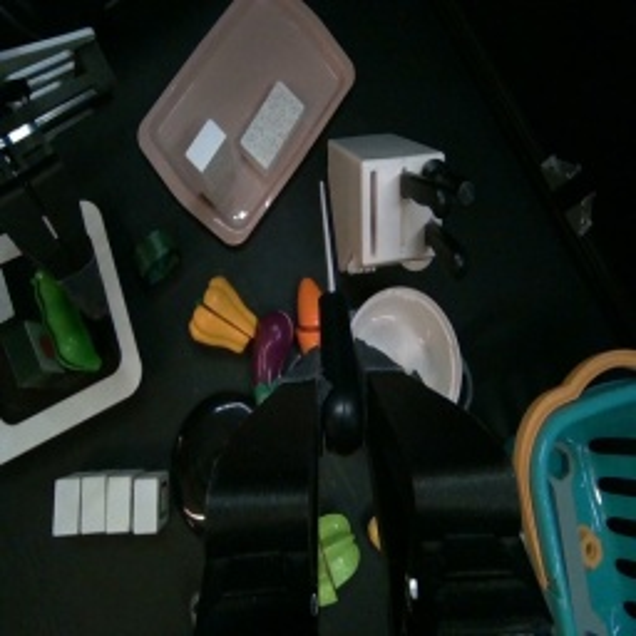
Of the white knife block at (386, 199) and the pink tray at (249, 113), which has the smaller depth? Return JSON.
Answer:
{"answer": "white knife block"}
How far into the scene is the point at (172, 485), counting from the camera? (Unit: inches) Return JSON.
Answer:
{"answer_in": 15.4}
How far does the point at (60, 537) lie from the point of view of this shot? (Unit: inches) Return JSON.
Answer:
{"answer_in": 14.9}
depth of the point at (547, 209) relative to the point at (177, 401), how much more
(Unit: inches) Return JSON.
Answer:
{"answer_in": 3.0}
